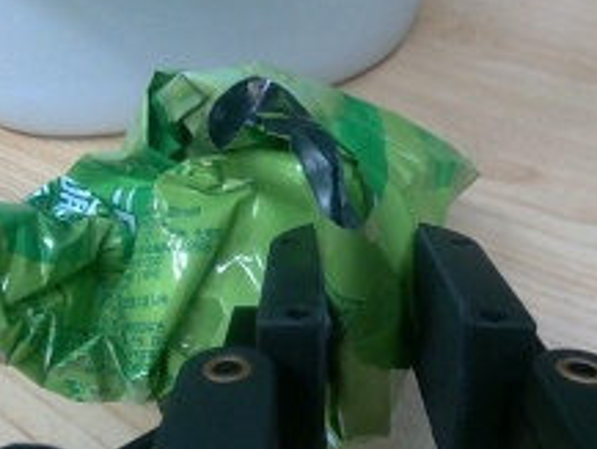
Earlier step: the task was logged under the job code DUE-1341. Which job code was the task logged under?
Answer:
The task was logged under job code DUE-1341.
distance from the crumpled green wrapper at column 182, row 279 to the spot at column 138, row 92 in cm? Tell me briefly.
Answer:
Straight line: 10.7 centimeters.
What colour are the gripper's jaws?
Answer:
The gripper's jaws are black.
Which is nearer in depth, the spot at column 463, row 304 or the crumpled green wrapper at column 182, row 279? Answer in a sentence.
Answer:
The spot at column 463, row 304 is closer.
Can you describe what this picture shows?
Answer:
A gripper's two jaws are around part of a crumpled green plastic wrapper on a light wood-look surface, with part of a pale rounded object behind it.
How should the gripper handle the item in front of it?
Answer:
Close the jaws firmly on a bunched part of it and lift slowly, as it is thin and could slip or tear.
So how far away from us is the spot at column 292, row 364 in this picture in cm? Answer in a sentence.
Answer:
Its depth is about 7.4 centimeters.
